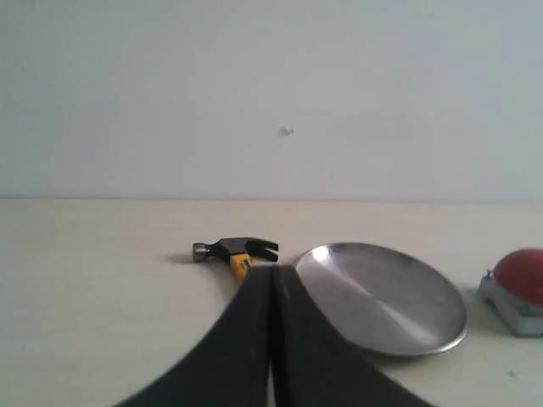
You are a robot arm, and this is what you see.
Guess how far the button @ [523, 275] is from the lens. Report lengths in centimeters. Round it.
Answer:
47
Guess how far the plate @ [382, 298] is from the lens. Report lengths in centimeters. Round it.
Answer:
50
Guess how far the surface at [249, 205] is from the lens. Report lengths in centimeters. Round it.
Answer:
71
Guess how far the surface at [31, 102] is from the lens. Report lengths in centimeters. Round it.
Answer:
60
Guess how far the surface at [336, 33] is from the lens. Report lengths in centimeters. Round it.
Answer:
62
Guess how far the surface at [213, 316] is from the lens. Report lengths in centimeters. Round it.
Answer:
44
